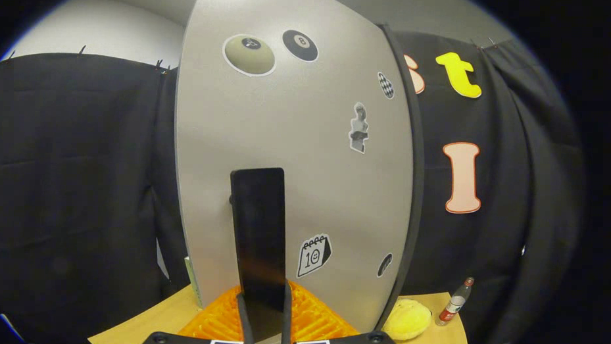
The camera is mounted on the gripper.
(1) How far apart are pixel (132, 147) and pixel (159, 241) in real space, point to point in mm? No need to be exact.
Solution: 567 millimeters
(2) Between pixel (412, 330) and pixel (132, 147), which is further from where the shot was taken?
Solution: pixel (132, 147)
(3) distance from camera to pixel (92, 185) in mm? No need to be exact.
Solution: 570 millimeters
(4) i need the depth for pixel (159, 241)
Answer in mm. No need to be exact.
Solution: 850 millimeters
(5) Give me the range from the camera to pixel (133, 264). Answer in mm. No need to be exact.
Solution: 682 millimeters
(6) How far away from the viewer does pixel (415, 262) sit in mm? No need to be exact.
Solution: 651 millimeters
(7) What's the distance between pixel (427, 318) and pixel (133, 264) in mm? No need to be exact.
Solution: 1189 millimeters
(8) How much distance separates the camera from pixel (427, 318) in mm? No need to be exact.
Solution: 355 millimeters
